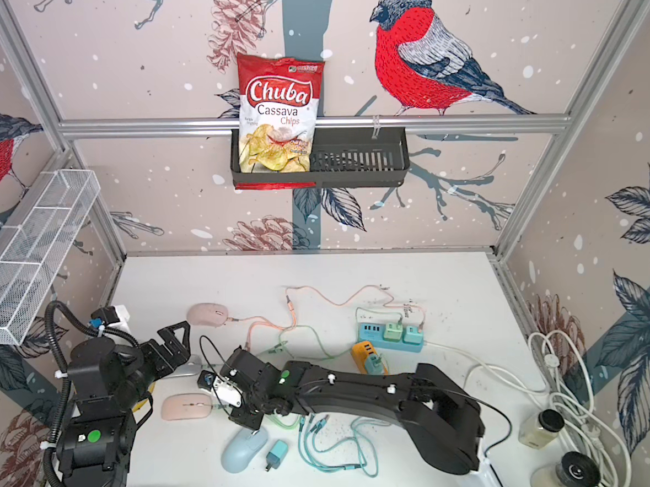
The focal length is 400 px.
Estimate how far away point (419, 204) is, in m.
1.162
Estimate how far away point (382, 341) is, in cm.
99.5
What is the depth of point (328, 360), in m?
0.996
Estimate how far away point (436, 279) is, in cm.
121.1
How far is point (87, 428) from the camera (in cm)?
50.9
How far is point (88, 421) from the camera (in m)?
0.543
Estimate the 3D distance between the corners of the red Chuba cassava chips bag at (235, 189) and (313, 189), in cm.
18.0
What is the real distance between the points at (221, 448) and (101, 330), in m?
0.402
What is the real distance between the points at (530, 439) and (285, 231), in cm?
81.4
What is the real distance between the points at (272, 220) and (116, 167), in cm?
44.6
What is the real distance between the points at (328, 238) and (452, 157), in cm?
41.1
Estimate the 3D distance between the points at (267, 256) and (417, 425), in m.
0.866
